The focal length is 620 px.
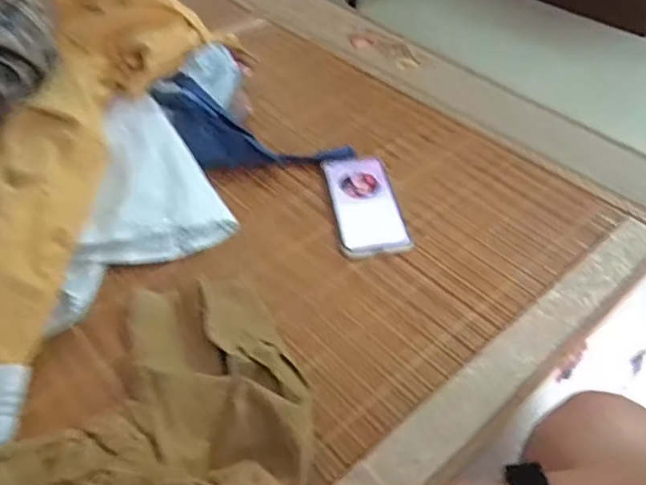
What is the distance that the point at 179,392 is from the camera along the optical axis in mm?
521

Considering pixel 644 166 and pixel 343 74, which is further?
pixel 343 74

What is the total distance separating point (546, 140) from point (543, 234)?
0.715 ft

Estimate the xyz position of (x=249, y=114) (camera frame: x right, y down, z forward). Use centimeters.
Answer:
(-9.8, -17.2, 82.6)

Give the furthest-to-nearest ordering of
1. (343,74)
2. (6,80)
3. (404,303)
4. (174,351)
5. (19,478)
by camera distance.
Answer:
(343,74) → (6,80) → (404,303) → (174,351) → (19,478)

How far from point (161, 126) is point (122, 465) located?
1.278 ft

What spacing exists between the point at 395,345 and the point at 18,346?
0.322 metres

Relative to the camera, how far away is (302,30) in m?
1.024

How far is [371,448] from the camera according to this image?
501 millimetres

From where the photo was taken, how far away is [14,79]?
0.683 m

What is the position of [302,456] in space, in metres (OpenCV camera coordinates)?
(-0.015, 0.160, 0.475)

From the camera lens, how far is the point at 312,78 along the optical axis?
0.912 metres

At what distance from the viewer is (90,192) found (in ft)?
2.166

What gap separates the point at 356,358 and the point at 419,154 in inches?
12.36

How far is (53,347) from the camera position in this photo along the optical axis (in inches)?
22.69

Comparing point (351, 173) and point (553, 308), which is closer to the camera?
point (553, 308)

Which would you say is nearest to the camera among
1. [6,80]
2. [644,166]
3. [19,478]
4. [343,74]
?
[19,478]

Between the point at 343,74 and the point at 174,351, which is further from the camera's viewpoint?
the point at 343,74

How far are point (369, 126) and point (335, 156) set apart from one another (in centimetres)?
8.4

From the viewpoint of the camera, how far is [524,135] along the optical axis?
85.8 cm

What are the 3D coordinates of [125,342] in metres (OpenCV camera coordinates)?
(-0.176, 0.089, 0.574)

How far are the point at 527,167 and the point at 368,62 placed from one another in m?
0.321

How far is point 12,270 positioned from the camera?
54.9 centimetres
